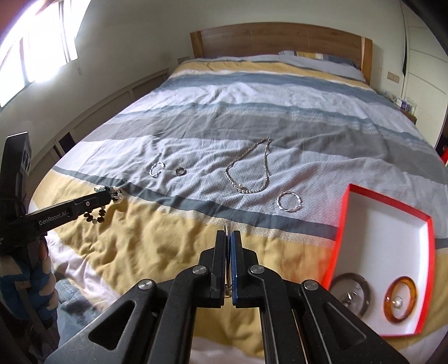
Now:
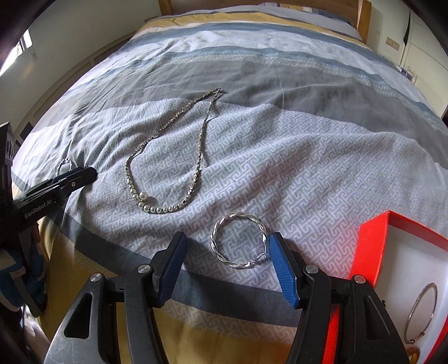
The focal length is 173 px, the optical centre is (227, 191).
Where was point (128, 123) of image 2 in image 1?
[218, 150]
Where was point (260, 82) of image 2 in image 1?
[290, 134]
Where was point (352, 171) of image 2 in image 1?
[337, 177]
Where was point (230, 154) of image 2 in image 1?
[280, 170]
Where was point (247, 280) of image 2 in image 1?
[294, 216]
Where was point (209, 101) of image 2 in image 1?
[265, 144]
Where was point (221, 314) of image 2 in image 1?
[285, 230]
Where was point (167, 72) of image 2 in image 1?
[230, 121]
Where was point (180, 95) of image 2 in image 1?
[247, 138]
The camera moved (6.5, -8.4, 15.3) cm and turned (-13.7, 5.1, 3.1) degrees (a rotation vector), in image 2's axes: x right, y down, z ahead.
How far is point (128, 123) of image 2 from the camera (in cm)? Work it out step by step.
In image 1: (218, 150)
Lens distortion: too large to triangulate
Depth by eye ≈ 18.0 cm
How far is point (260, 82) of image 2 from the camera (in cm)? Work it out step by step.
In image 1: (290, 134)
Lens distortion: too large to triangulate
Depth by eye ≈ 20.2 cm
